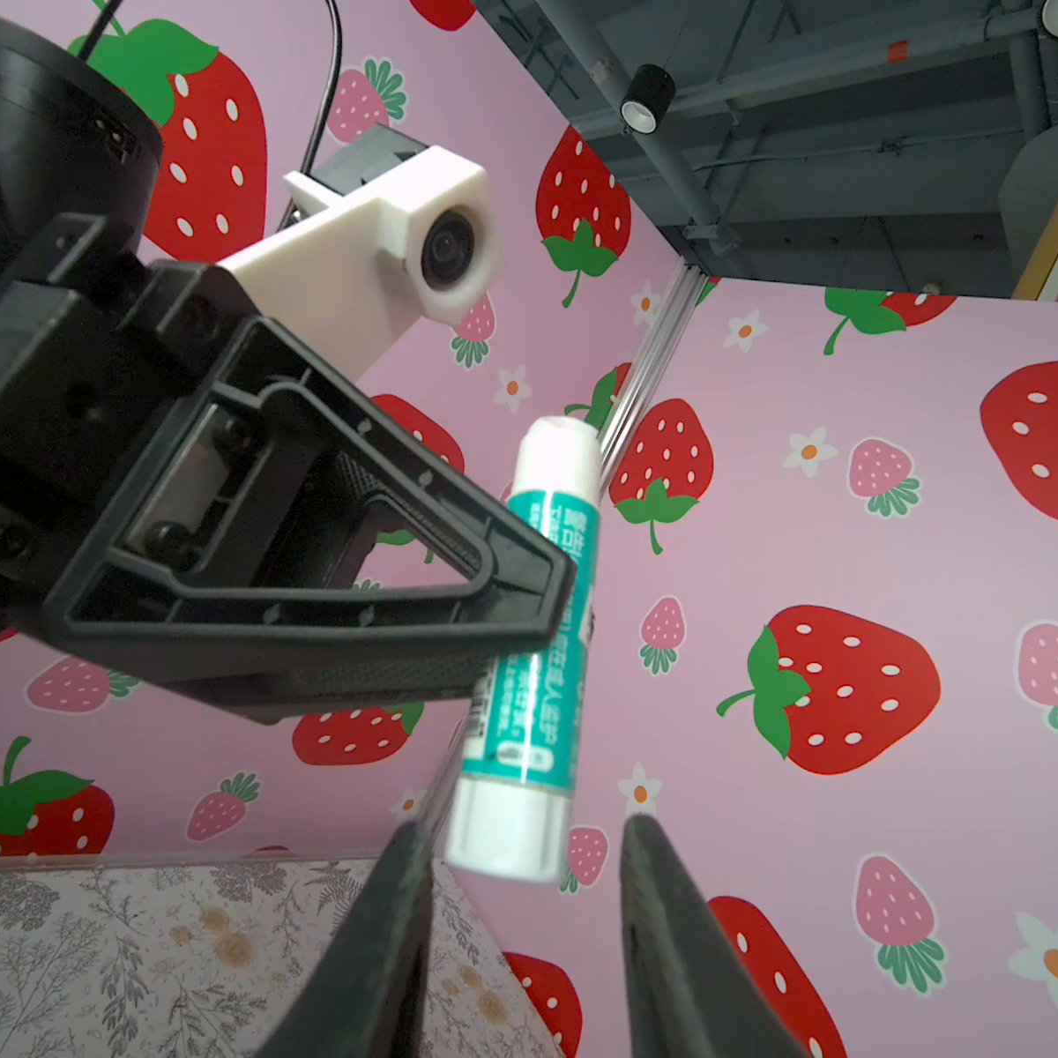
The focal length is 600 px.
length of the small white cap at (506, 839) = 18 mm.
